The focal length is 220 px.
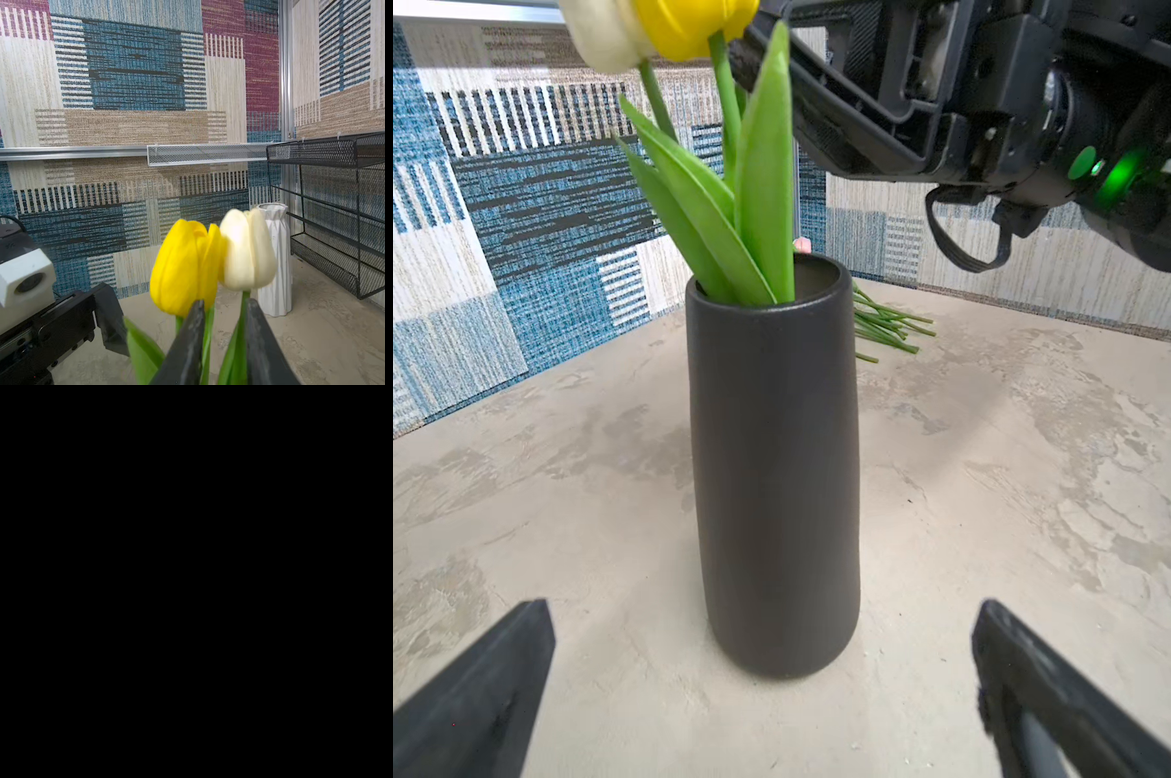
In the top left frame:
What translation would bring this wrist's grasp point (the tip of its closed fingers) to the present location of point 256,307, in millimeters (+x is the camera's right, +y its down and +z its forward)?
(12, -7, -11)

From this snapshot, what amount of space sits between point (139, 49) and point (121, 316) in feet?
2.12

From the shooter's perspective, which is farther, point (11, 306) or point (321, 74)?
point (321, 74)

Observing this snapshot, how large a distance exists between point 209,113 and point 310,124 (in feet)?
1.07

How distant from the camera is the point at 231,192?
0.76 m

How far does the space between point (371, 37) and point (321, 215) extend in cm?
44.8

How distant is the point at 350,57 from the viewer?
1.582 ft

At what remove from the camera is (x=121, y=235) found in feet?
2.33

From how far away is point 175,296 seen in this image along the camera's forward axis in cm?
9.6

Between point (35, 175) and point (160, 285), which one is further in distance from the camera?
point (35, 175)

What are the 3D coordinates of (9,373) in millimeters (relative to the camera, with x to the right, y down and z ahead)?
(-157, 148, 219)

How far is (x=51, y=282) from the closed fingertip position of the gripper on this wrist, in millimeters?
184

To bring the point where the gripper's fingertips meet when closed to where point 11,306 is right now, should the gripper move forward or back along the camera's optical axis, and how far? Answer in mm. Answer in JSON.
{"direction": "forward", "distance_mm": 117}

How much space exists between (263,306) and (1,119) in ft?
2.54

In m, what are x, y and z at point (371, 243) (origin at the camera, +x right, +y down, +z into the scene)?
(0.444, 0.119, 0.476)

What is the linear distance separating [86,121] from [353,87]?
2.330 ft

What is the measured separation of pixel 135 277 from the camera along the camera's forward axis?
736mm

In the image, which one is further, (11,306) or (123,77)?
(123,77)

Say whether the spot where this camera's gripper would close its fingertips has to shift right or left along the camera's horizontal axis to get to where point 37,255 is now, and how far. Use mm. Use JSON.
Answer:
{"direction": "left", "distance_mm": 142}

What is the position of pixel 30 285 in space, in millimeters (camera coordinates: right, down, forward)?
(-130, 71, 202)

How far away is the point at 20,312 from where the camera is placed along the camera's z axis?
0.22 m

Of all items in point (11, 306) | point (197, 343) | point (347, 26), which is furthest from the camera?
point (347, 26)

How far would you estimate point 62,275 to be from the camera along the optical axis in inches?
27.43

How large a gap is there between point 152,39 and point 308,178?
0.62 metres

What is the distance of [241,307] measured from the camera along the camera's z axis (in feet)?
0.30

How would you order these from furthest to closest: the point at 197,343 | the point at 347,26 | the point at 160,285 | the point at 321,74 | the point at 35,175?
the point at 35,175
the point at 321,74
the point at 347,26
the point at 160,285
the point at 197,343

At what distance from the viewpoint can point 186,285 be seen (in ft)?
0.31
